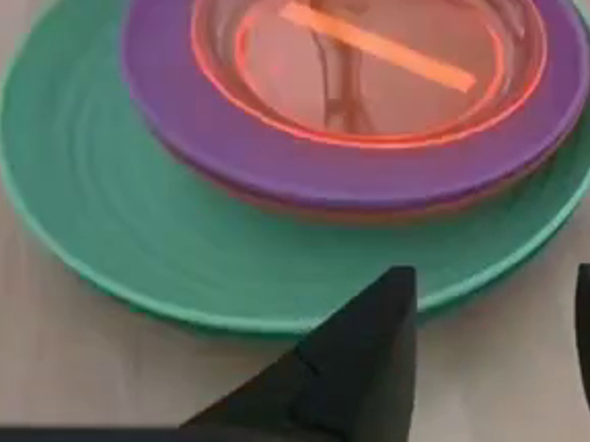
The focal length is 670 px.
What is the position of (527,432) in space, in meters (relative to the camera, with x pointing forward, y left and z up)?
(0.229, -0.082, -0.076)

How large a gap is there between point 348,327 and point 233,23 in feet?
0.79

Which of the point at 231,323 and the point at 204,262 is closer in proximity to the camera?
the point at 231,323

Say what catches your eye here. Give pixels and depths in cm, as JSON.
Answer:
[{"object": "small translucent orange plate", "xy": [364, 38], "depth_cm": 29.8}, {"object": "large green plate", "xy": [97, 194], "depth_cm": 28.1}]

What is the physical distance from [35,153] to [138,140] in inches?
1.57

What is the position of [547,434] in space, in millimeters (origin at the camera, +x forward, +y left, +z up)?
(228, -89, -76)

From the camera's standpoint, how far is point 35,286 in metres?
0.29

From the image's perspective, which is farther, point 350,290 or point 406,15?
point 406,15

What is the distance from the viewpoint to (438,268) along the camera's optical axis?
0.763 feet

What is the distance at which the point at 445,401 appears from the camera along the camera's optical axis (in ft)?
0.79

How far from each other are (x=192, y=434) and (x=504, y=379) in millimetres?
225

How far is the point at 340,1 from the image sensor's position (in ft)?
1.02

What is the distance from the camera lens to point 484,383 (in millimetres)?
241

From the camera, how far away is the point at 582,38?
0.27 metres

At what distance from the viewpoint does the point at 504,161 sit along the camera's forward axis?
0.753ft

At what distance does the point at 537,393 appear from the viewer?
23.6cm

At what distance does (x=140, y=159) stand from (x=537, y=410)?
189 mm

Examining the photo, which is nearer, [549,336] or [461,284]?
[461,284]
